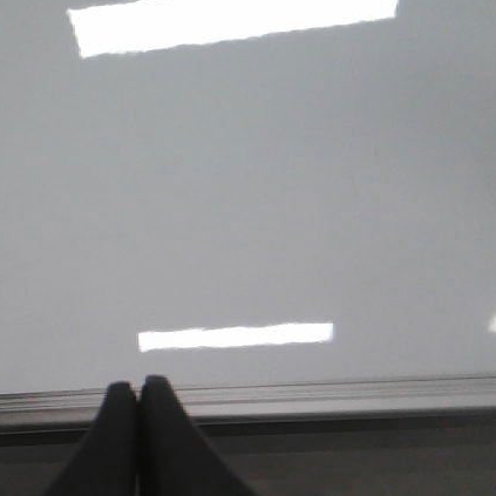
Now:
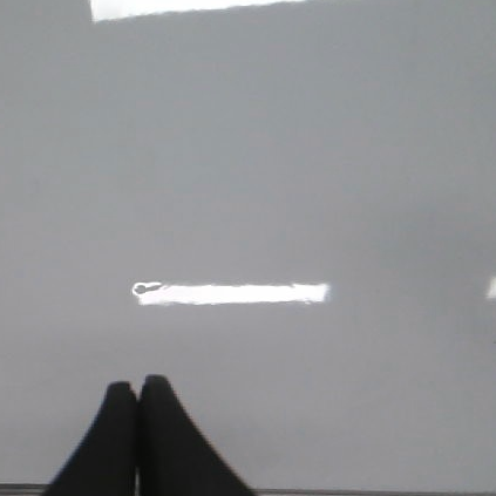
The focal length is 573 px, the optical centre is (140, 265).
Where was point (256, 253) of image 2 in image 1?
[236, 123]
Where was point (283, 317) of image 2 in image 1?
[270, 189]
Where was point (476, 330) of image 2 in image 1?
[490, 187]
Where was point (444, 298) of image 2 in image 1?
[451, 155]
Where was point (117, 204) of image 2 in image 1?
[81, 81]
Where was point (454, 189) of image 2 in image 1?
[450, 39]
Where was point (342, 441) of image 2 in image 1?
[347, 323]
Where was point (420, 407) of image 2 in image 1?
[434, 278]
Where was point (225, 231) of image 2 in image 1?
[201, 101]
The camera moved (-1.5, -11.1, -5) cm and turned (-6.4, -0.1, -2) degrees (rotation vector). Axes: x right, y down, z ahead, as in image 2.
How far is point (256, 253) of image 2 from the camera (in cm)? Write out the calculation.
Match in image 1: (236, 123)
Lens distortion: small
With the camera's turn undone = (236, 123) rotated by (6.4, 0.1, 2) degrees = (247, 56)
Shift in y = 56 - 253 = -197 px
Pixels from centre = 56 - 265 = -209 px
Depth = (focal length * move down - pixels from centre * move ahead) / shift = (573 * (-11.1) - (-209) * (-5)) / (-197) = (-6360.3 - 1045) / (-197) = -7405.3 / (-197) = 37.6 cm
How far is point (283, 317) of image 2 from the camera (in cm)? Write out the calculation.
Match in image 1: (270, 189)
Lens distortion: small
With the camera's turn undone = (270, 189) rotated by (6.4, 0.1, 2) degrees = (278, 127)
Shift in y = 127 - 317 = -190 px
Pixels from centre = 127 - 265 = -138 px
Depth = (focal length * move down - pixels from centre * move ahead) / shift = (573 * (-11.1) - (-138) * (-5)) / (-190) = (-6360.3 - 690) / (-190) = -7050.3 / (-190) = 37.1 cm
